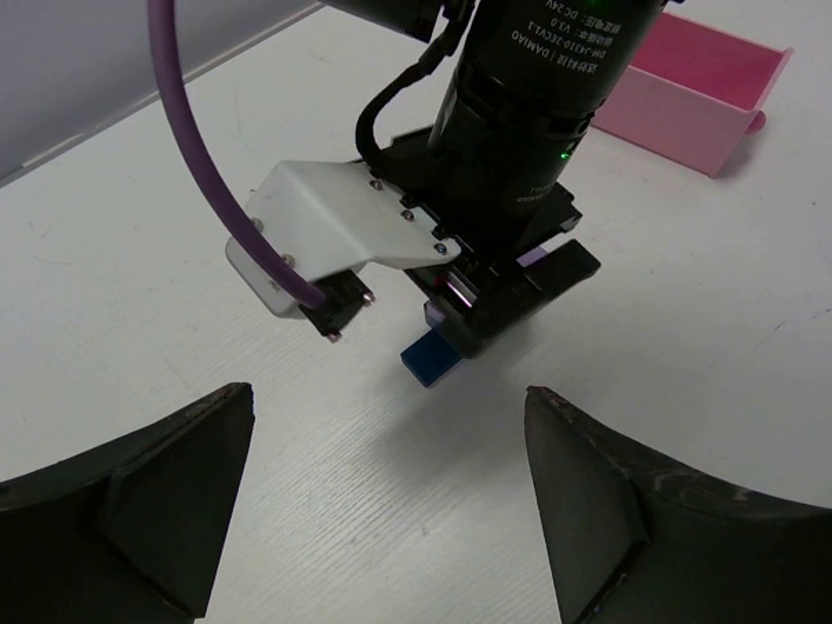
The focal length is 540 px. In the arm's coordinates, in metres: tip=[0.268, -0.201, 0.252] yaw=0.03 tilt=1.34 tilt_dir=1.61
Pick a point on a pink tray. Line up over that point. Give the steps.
Pink tray: pixel (686, 102)
Going straight down, the gripper lands at: (415, 517)
Offset right in the image ≈ 0.215 m
Offset up in the image ≈ 0.298 m
Image right, in the arm's axes = (cos(yaw), sin(yaw)) = (cos(0.03), sin(0.03)) = (1.000, 0.030)
Image up, in the arm's axes = (-sin(yaw), cos(yaw)) = (-0.030, 1.000)
Move = offset right * image right + offset up * image up = 0.215 * (1.000, 0.030) + 0.298 * (-0.030, 1.000) = (0.206, 0.304) m
New position = tip + move = (0.268, -0.201) + (0.206, 0.304) = (0.474, 0.103) m
Length of the move = sqrt(0.206^2 + 0.304^2) = 0.367 m
Lined up already (within 0.02 m)? 0.367 >= 0.02, so no
